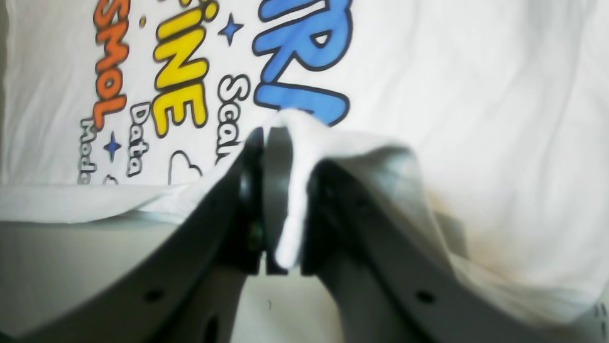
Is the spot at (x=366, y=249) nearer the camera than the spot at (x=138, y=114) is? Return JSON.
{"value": true}

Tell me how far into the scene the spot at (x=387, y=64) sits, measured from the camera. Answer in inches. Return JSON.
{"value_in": 8}

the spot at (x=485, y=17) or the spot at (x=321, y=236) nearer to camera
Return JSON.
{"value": "spot at (x=321, y=236)"}

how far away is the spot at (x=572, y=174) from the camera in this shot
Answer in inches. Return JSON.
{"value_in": 6}

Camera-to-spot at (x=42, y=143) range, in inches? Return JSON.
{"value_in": 18}

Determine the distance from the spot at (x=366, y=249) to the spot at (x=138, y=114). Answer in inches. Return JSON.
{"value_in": 13}

